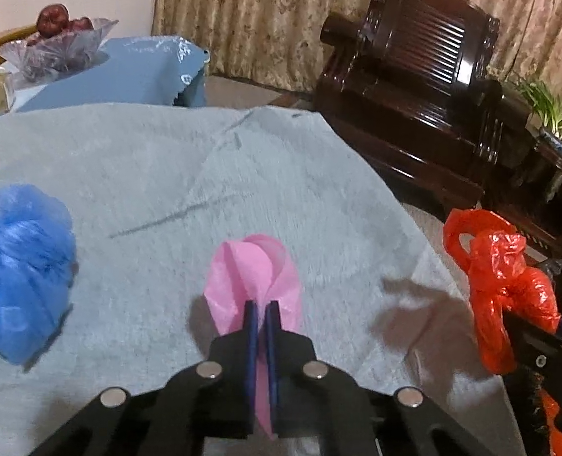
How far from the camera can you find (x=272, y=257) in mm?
132

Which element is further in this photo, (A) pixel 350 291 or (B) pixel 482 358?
(A) pixel 350 291

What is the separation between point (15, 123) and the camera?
265 millimetres

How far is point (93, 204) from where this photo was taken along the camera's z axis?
20.2 cm

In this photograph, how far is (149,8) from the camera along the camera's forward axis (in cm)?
172.5

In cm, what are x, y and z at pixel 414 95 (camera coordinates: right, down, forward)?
(68.6, -67.2, 135.5)

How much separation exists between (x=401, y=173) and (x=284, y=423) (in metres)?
1.200

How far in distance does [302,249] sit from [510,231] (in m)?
0.133

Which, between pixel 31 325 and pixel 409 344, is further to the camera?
pixel 409 344

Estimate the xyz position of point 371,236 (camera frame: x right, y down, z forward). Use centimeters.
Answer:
(6.7, 0.6, 22.3)

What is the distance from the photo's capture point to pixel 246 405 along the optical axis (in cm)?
6.6

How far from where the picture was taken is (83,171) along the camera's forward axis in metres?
0.227

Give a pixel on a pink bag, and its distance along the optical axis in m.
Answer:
(253,275), 0.122 m

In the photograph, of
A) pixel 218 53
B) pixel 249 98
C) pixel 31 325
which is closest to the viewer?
pixel 31 325

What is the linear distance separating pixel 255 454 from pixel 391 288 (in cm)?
12.9

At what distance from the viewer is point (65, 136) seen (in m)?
0.260

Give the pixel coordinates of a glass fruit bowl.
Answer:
(58,48)

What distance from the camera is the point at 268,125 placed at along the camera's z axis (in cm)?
32.4

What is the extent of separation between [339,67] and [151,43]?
0.713 metres

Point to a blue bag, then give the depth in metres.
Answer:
[3, 270], 0.093 metres
